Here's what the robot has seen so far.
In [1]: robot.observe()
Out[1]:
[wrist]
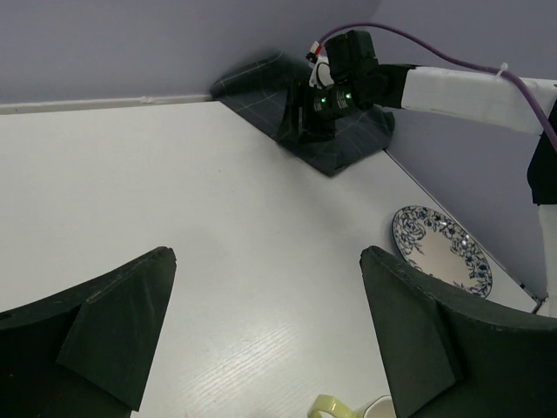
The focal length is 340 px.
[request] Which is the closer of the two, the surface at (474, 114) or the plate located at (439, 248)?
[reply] surface at (474, 114)
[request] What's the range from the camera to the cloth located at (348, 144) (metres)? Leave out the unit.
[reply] 0.74
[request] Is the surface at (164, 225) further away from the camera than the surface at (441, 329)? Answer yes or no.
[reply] Yes.
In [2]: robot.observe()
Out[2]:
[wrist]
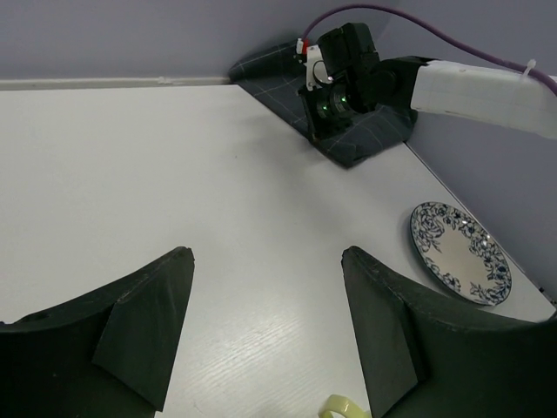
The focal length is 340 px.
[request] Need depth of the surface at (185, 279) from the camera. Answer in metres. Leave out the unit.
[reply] 0.14
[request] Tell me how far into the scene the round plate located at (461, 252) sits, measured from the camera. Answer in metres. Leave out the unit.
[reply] 0.63
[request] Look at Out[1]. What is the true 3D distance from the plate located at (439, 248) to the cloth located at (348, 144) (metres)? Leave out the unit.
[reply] 0.28
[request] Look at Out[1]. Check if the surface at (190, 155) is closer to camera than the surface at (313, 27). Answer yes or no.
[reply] Yes.
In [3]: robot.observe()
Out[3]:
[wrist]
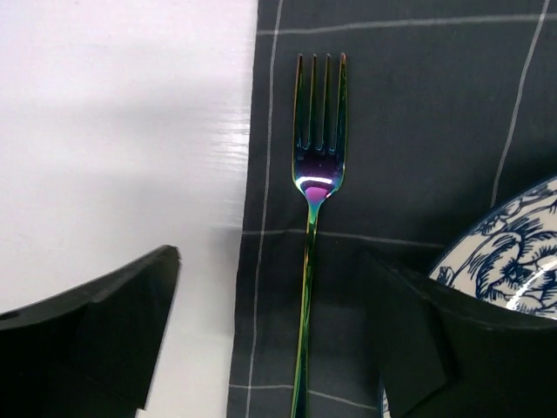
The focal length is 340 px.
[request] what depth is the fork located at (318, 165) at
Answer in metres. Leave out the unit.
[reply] 0.14
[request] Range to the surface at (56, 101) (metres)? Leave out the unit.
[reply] 0.18
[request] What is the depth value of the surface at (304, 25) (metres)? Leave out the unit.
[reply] 0.13
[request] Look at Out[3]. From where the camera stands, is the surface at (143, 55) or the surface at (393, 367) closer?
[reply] surface at (393, 367)
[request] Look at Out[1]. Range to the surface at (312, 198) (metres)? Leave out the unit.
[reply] 0.63
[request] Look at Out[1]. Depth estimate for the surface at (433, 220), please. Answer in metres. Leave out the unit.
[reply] 0.70
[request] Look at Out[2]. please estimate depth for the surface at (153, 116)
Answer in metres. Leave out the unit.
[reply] 0.56
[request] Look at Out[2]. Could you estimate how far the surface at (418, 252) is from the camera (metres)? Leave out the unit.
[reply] 0.60
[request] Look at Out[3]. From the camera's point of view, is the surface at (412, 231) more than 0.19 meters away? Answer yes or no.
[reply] No.
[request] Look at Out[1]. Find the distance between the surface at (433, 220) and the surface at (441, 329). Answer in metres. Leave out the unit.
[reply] 0.68
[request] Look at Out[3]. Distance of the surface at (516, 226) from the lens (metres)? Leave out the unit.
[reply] 0.12
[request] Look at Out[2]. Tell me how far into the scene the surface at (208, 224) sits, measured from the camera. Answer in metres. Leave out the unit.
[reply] 0.47
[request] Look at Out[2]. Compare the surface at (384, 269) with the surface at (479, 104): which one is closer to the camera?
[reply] surface at (384, 269)
